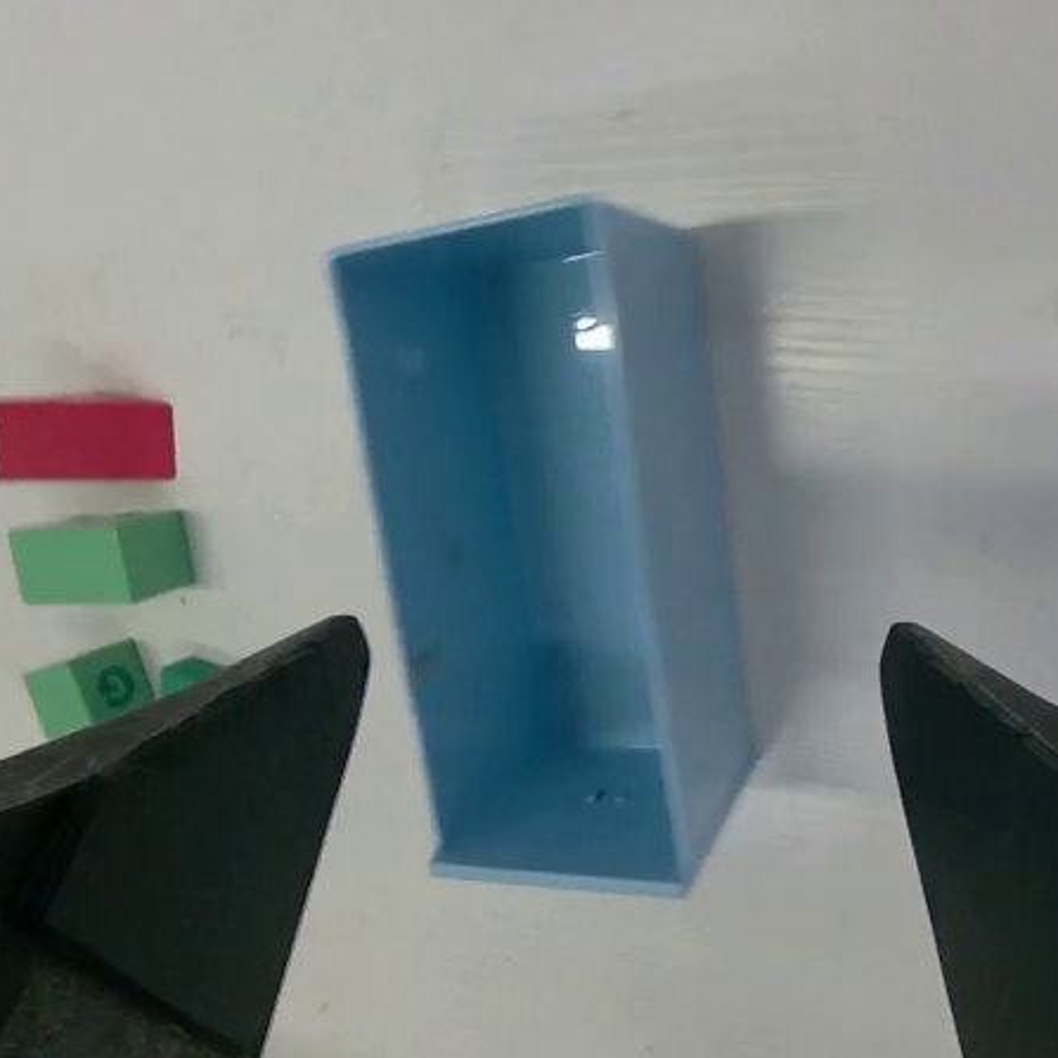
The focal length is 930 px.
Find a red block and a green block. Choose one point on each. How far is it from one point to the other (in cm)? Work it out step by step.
Red block: at (48, 436), depth ≈ 33.6 cm
Green block: at (117, 559), depth ≈ 33.5 cm
Gap in the image plane ≈ 5.2 cm
Depth gap = 33.6 - 33.5 = 0.1 cm
Straight-line distance = √(gap in the image plane² + depth gap²) = √(5.2² + 0.1²) = 5.2 cm
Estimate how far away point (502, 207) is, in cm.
28.7
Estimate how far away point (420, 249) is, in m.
0.232
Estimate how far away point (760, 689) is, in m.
0.288
